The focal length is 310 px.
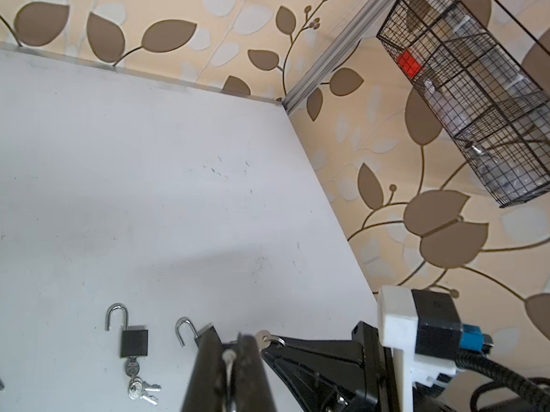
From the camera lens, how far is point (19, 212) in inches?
14.12

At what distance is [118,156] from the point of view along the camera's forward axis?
0.484 m

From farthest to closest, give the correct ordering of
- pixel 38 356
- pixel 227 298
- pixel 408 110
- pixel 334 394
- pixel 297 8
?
pixel 408 110, pixel 297 8, pixel 227 298, pixel 38 356, pixel 334 394

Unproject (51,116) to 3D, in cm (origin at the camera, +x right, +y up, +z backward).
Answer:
(-35.4, 13.2, -43.8)

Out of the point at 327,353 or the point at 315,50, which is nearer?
the point at 327,353

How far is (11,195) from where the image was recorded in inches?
14.18

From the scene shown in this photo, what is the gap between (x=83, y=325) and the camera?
1.173ft

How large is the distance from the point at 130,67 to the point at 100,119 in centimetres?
17.3

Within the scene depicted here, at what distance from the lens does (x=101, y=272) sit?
39.5 centimetres

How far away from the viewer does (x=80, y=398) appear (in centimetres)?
33.0

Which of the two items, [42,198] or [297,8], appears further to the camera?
[297,8]

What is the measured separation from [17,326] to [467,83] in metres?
0.771

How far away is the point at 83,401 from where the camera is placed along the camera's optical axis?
0.330 meters

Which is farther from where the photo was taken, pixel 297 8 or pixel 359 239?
pixel 359 239

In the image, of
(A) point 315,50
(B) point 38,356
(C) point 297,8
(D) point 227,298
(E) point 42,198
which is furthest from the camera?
(A) point 315,50

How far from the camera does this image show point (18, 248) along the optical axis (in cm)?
34.4

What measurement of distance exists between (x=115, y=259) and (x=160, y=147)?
0.715 feet

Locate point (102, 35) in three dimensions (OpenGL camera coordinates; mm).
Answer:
(-325, 301, -523)

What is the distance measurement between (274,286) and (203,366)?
0.503 metres

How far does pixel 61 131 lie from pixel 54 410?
348mm

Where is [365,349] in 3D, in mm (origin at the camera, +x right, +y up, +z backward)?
(72, -111, -287)

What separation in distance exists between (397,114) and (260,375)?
77.1 cm

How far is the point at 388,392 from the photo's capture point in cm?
26.4
